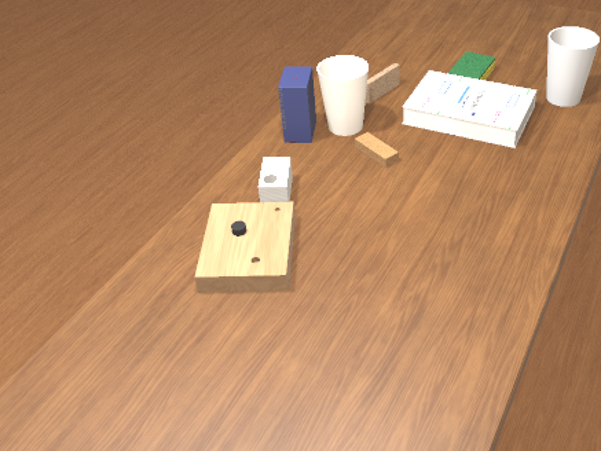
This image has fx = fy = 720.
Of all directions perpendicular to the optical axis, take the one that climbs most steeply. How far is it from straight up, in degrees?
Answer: Approx. 41 deg.
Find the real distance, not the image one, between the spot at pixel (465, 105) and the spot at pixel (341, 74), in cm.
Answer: Approx. 20.4 cm.
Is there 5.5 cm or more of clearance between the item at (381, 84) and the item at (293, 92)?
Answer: Yes.
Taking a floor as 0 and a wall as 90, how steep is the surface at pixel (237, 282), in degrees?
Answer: Approx. 88 deg.
